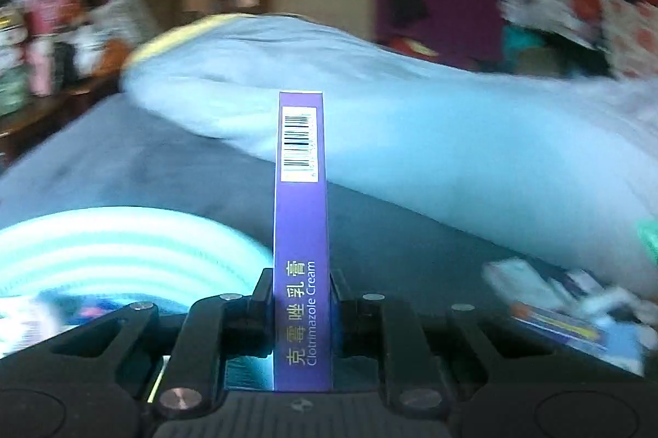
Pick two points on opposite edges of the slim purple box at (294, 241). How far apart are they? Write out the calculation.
Actual size ~ 1.7 cm
Edges: (274, 241), (327, 241)
Size in pixels = 327 - 274 = 53 px
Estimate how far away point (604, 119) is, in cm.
51.1
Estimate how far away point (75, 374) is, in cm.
6.1
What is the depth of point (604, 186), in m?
0.450
